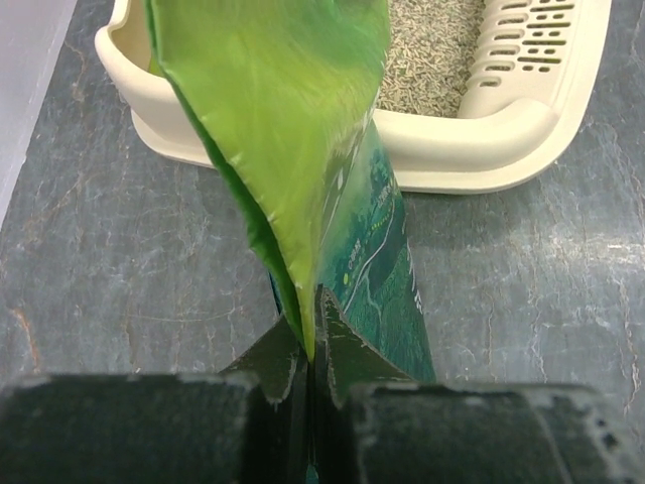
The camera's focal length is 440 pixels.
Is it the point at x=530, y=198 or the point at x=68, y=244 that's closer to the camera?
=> The point at x=530, y=198.
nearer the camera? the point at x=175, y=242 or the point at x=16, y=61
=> The point at x=175, y=242.
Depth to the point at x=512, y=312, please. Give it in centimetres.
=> Roughly 33 centimeters.
